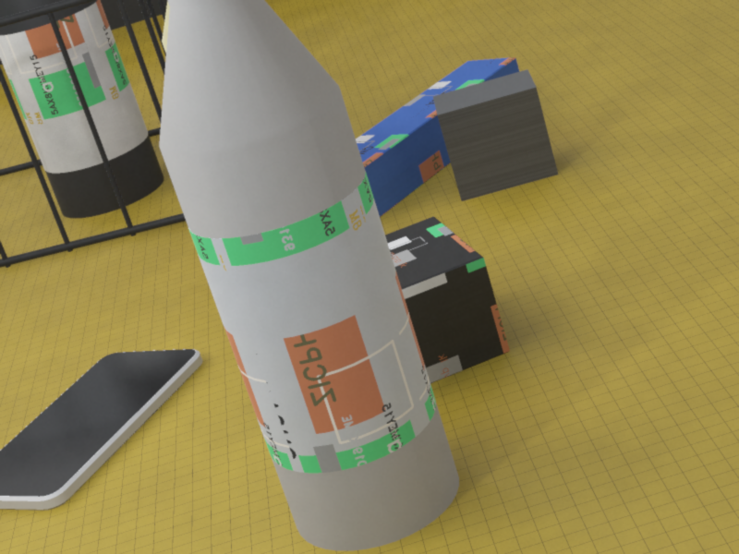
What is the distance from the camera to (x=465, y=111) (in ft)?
3.114

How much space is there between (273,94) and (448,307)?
21.2 centimetres

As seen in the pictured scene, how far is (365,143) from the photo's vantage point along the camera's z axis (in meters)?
1.018

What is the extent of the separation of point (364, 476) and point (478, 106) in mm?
391

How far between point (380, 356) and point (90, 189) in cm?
61.4

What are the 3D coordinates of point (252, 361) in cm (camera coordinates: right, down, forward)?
(-4.8, 3.5, 60.6)

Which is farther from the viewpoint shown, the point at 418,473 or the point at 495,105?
the point at 495,105

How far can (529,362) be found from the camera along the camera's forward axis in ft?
2.432

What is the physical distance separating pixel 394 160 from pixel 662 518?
457mm

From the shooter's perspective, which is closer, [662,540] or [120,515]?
[662,540]

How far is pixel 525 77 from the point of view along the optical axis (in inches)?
38.22

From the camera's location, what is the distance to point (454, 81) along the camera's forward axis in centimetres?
109.3

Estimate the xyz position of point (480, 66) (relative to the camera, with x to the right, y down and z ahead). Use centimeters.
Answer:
(8.3, -15.7, 110.9)

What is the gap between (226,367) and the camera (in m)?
0.839

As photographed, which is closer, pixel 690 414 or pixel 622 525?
pixel 622 525

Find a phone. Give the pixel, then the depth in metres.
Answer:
(89, 426), 0.801 metres

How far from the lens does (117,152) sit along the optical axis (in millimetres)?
1162

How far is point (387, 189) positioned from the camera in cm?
99.4
